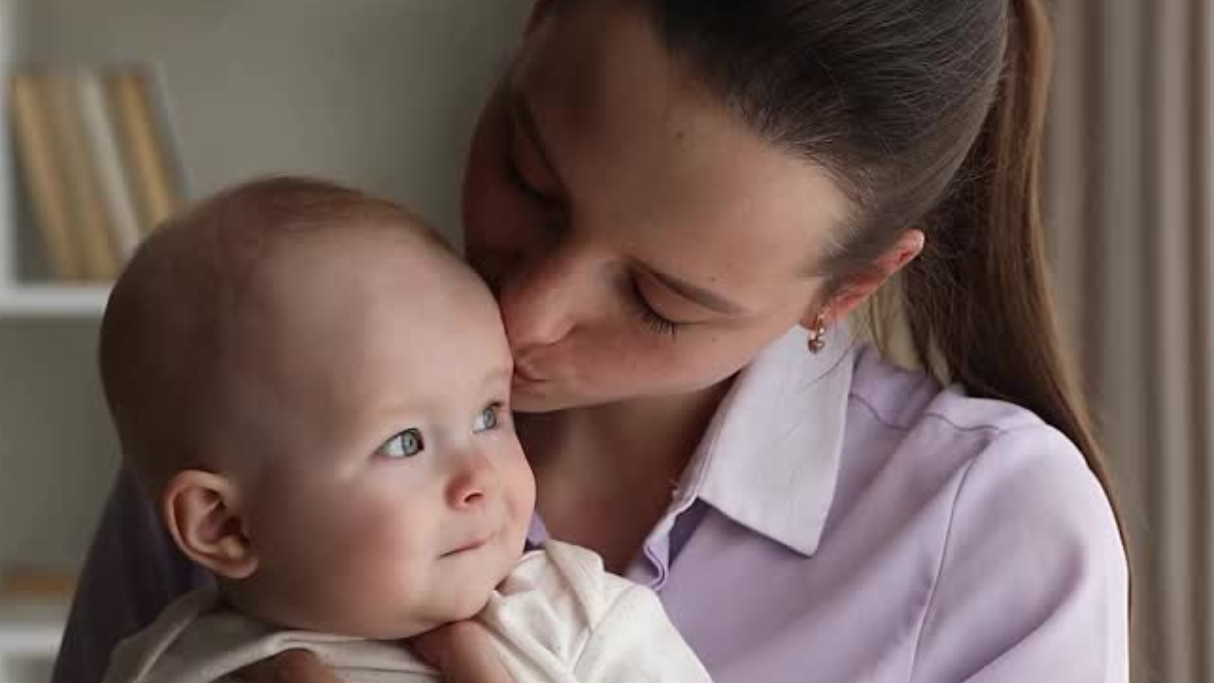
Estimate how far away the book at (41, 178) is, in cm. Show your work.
Opposite edges: (20, 72), (63, 282)
Physical size ≈ 27.8 cm
Size in pixels = √((63 - 20)² + (282 - 72)²) = 214 px
Focal length ≈ 2290 px
Distance from the camera = focal length × physical size / size in pixels = 2290 × 27.8 / 214 = 297.5 cm
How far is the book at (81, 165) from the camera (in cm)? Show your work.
Opposite edges: (67, 72), (107, 283)
Physical size ≈ 28.1 cm
Size in pixels = √((107 - 67)² + (283 - 72)²) = 215 px
Distance from the camera = focal length × physical size / size in pixels = 2290 × 28.1 / 215 = 299.3 cm
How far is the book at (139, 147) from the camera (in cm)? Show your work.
Opposite edges: (124, 65), (165, 219)
Physical size ≈ 20.9 cm
Size in pixels = √((165 - 124)² + (219 - 65)²) = 159 px
Distance from the camera = focal length × physical size / size in pixels = 2290 × 20.9 / 159 = 301.0 cm
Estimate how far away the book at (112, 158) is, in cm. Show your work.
Opposite edges: (83, 72), (133, 250)
Physical size ≈ 24.1 cm
Size in pixels = √((133 - 83)² + (250 - 72)²) = 185 px
Distance from the camera = focal length × physical size / size in pixels = 2290 × 24.1 / 185 = 298.3 cm
